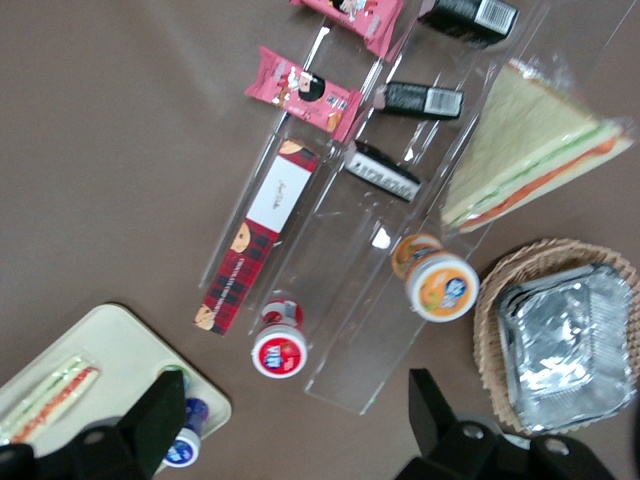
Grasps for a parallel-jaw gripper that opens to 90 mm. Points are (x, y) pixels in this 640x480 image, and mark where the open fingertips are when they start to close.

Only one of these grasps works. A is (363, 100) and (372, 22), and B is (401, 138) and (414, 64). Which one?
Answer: B

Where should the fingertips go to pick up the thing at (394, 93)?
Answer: [[408, 129], [418, 75]]

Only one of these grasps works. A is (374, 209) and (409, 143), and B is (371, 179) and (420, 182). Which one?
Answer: A

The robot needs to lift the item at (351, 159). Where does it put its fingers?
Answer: [[365, 192], [392, 145]]

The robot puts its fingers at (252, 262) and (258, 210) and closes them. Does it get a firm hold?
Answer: No

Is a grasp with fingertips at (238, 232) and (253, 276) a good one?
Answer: No

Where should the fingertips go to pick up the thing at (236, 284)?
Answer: [[230, 224], [279, 248]]

